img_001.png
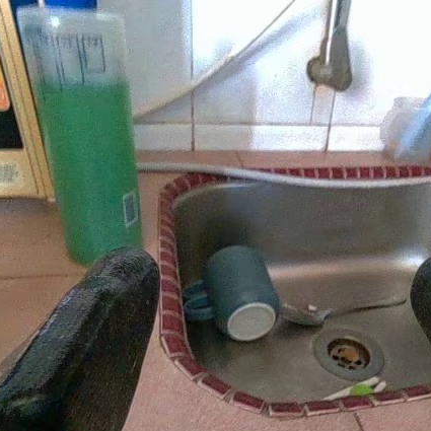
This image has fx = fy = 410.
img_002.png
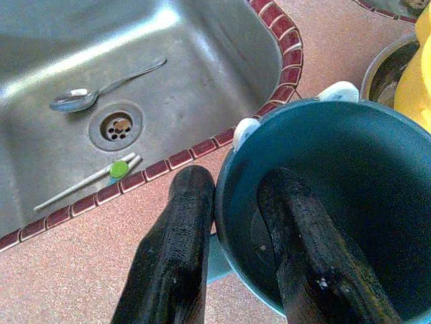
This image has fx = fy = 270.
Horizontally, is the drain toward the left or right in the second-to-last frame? Right
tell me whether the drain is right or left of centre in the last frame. Left
